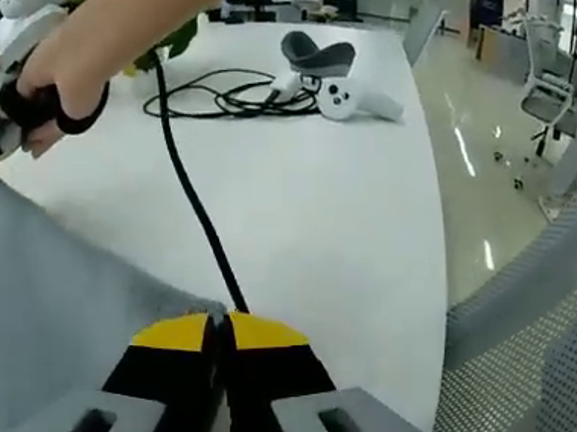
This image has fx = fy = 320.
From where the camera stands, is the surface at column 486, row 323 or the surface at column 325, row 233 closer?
surface at column 486, row 323
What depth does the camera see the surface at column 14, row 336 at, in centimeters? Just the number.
15.8
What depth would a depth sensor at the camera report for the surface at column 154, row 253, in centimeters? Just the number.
25.3
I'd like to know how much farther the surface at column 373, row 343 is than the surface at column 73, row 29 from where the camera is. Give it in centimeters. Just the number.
7.2
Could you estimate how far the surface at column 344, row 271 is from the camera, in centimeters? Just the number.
25.5
